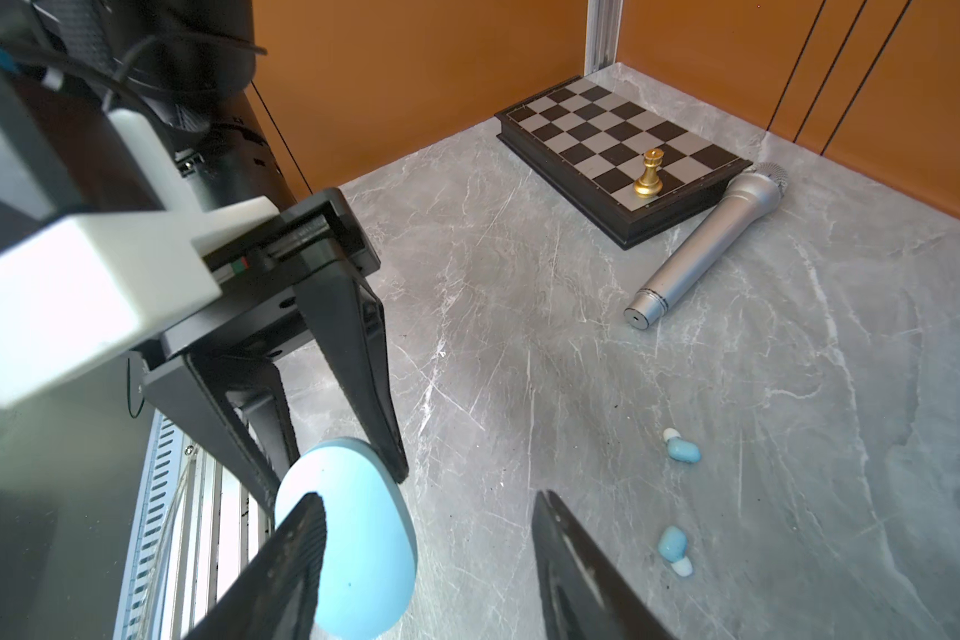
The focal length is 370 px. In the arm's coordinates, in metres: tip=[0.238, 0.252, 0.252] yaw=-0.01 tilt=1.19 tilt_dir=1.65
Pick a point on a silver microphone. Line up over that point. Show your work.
Silver microphone: pixel (708, 243)
Where the gripper would land: (501, 594)
Offset right in the picture ~ 0.244 m
Offset up in the picture ~ 0.254 m
Picture right, in the arm's axes = (cos(yaw), sin(yaw)) = (cos(-0.01), sin(-0.01)) = (1.000, -0.010)
Picture up, in the arm's axes = (-sin(yaw), cos(yaw)) = (0.010, 1.000)
Move = offset right * picture right + offset up * picture up = 0.244 * (1.000, -0.010) + 0.254 * (0.010, 1.000) = (0.247, 0.252) m
Goal = tip + move = (0.238, 0.252) + (0.247, 0.252) = (0.485, 0.504) m
Distance to move = sqrt(0.247**2 + 0.252**2) = 0.353 m
Lined up before the move (within 0.02 m)? 0.353 >= 0.02, so no
